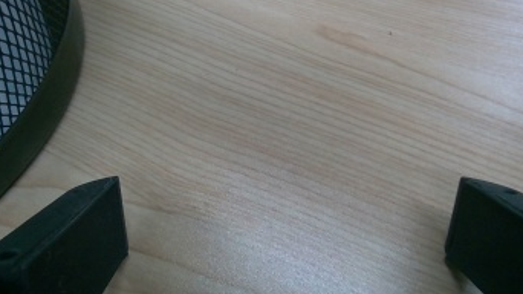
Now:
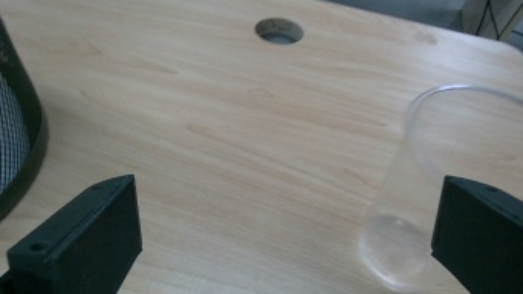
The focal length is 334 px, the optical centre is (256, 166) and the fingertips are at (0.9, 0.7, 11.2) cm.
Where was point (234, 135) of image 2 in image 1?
[403, 49]
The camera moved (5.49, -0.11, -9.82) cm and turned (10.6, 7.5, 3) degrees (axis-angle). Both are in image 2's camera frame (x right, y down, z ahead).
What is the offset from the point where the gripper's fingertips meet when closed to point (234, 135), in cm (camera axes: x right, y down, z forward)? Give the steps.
Match in image 1: (403, 49)
Lens distortion: small
With the camera's turn undone = (403, 49) rotated by (-10.6, -7.5, -3) degrees = (344, 113)
Disparity in x = 344 - 234 = 110 px
Pixels from centre = 344 - 256 = 88 px
Depth = (focal length * move right - pixels from centre * move ahead) / disparity = (334 * 5.49 - 88 * (-9.82)) / 110 = (1833.66 - (-864.16)) / 110 = 2697.82 / 110 = 24.5 cm
Right of the camera = (x - centre x) * depth / focal length = (234 - 256) * 24.5 / 334 = -1.6 cm
Down from the camera = (y - centre y) * depth / focal length = (135 - 166) * 24.5 / 334 = -2.3 cm
Offset = (right, down, depth) - fingertips = (-1.6, -2.3, 24.5) - (0.9, 0.7, 11.2) = (-2.5, -3.0, 13.3) cm
Between the fingers? no
